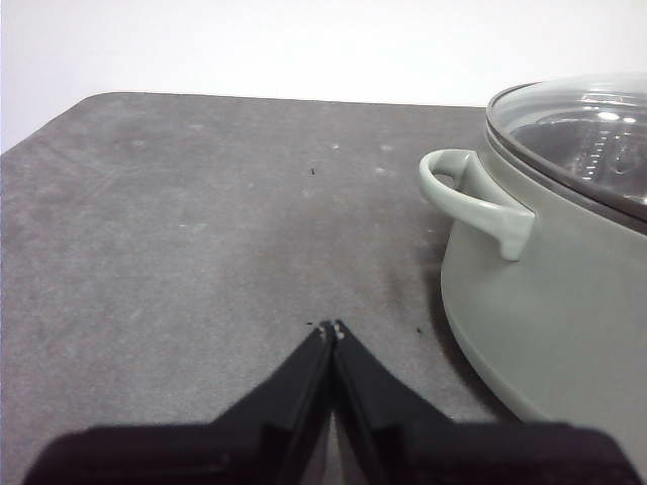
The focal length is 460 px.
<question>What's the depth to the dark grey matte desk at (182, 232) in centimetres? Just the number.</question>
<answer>39.3</answer>
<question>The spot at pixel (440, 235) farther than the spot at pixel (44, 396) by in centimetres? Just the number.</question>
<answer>15.7</answer>
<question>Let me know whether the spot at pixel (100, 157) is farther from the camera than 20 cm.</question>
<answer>yes</answer>
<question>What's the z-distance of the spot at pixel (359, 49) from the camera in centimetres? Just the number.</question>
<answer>70.3</answer>
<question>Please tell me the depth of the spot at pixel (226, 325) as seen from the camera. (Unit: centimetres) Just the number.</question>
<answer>30.1</answer>
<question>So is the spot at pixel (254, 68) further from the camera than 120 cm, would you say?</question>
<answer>no</answer>
